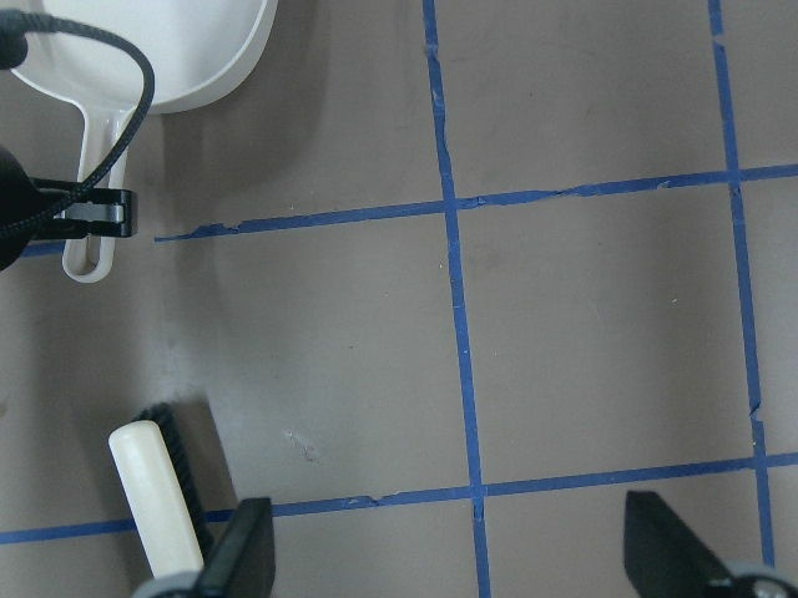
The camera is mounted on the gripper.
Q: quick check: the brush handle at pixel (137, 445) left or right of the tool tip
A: left
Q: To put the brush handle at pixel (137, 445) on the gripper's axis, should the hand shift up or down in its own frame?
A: down
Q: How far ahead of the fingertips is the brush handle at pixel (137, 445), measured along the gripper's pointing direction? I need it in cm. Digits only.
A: 26.8
